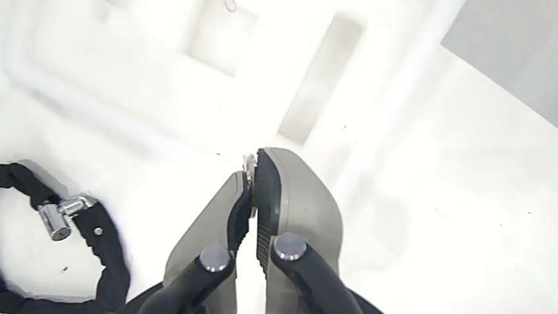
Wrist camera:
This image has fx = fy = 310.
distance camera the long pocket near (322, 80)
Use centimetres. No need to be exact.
23 centimetres
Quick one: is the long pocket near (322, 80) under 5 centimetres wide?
yes
